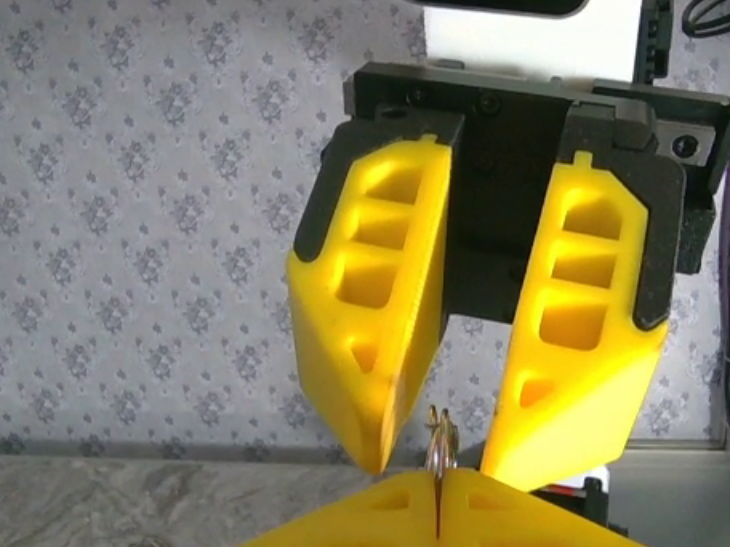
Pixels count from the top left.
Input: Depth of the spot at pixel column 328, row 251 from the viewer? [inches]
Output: about 4.7 inches
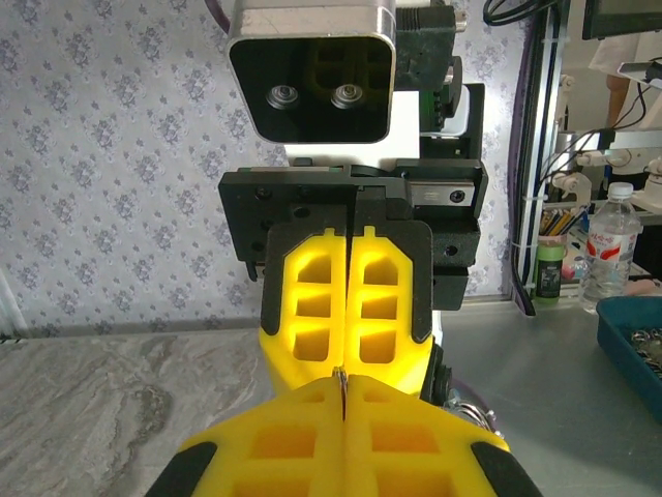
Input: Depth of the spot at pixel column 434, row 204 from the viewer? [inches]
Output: about 6.3 inches
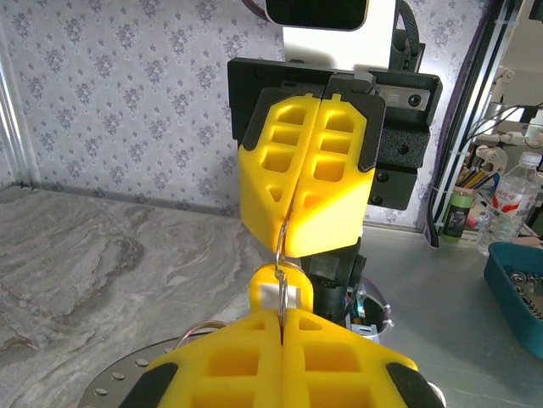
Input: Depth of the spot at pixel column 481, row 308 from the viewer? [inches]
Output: about 22.4 inches
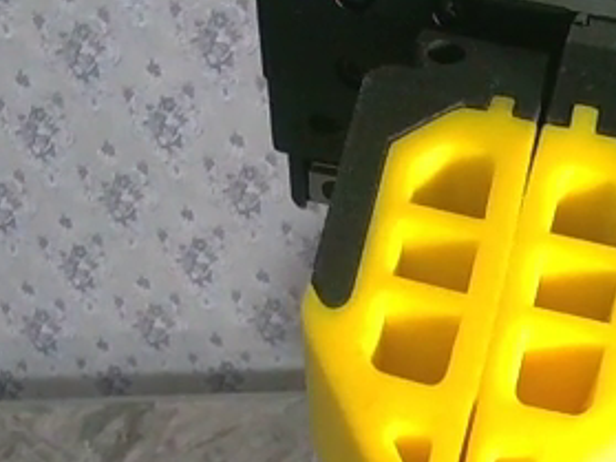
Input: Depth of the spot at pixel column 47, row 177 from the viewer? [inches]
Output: about 32.3 inches
